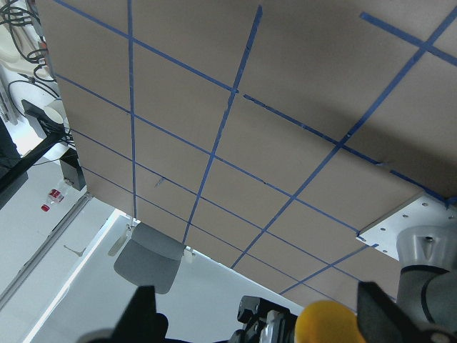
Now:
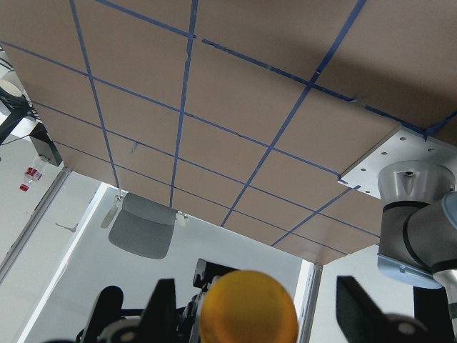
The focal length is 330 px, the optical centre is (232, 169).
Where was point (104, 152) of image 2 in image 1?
[129, 183]
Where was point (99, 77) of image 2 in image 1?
[140, 116]
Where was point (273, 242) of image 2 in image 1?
[282, 290]
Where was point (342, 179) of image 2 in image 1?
[360, 235]
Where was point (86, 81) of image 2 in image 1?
[127, 117]
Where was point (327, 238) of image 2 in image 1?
[338, 293]
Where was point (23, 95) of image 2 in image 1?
[63, 122]
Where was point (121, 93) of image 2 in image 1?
[158, 132]
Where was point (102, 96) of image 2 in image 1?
[139, 132]
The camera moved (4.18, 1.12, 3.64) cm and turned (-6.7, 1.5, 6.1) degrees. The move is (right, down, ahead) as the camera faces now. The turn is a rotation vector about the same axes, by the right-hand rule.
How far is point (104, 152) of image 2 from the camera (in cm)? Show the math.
Same point in image 1: (129, 183)
Lens distortion: small
With the camera's turn undone = (129, 183) rotated by (6.7, -1.5, -6.1) degrees = (119, 156)
Shift in x = 119 − 104 = 15 px
Pixels from centre = 119 − 232 = -113 px
Depth = (focal length × move right − pixels from centre × move ahead) ÷ shift = (330 × 4.18 − (-113) × 3.64) ÷ 15 = (1379.4 − (-411.32)) ÷ 15 = 1790.72 ÷ 15 = 119.4 cm
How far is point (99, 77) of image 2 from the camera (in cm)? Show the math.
Same point in image 1: (140, 116)
Lens distortion: small
With the camera's turn undone = (140, 116) rotated by (6.7, -1.5, -6.1) degrees = (121, 86)
Shift in x = 121 − 99 = 22 px
Pixels from centre = 121 − 232 = -111 px
Depth = (focal length × move right − pixels from centre × move ahead) ÷ shift = (330 × 4.18 − (-111) × 3.64) ÷ 22 = (1379.4 − (-404.04)) ÷ 22 = 1783.44 ÷ 22 = 81.1 cm
